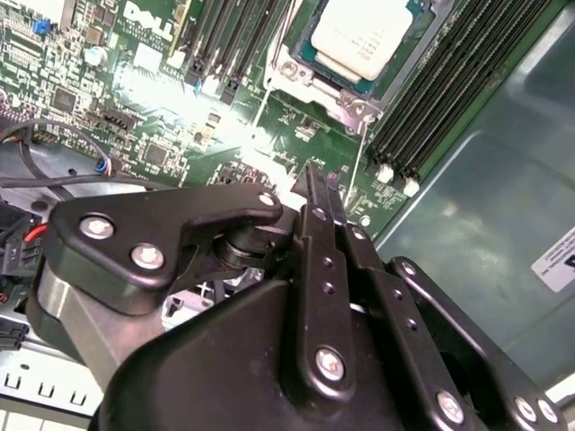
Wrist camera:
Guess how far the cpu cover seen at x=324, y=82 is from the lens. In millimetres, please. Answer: Looks like 201 millimetres.
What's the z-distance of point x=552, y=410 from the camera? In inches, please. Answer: Its depth is about 3.3 inches.
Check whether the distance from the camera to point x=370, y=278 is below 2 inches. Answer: no
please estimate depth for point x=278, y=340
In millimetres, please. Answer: 71 millimetres, roughly.
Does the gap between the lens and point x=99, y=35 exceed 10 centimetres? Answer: yes
